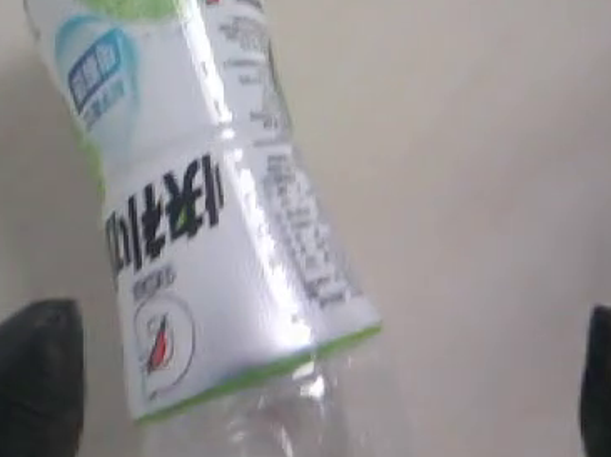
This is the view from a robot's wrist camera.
gap between jaw tips and the lime-label bottle at (212, 251)? Report lengths in m. Leave out the unit.
Answer: 0.084
